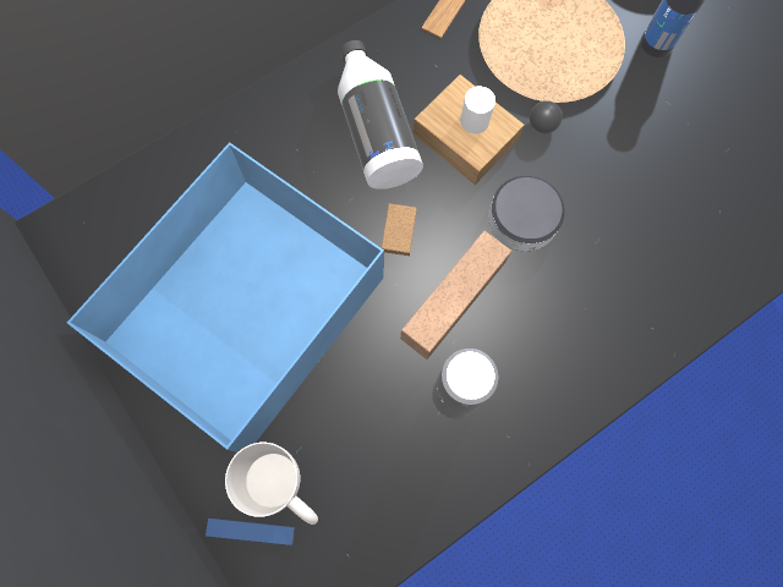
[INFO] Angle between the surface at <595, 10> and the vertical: 65°
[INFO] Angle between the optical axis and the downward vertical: 16°
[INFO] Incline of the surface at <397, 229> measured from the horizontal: 0°
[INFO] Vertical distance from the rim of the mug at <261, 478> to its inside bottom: 6.9cm
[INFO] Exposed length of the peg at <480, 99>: 4.6cm
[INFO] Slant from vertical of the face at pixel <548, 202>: 90°
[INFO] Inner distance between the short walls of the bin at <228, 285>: 24.7cm
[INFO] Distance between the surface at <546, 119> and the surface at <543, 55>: 11.8cm
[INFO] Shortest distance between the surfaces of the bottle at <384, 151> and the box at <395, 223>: 2.3cm
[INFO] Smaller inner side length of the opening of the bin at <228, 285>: 20.4cm
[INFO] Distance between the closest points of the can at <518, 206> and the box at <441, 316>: 1.6cm
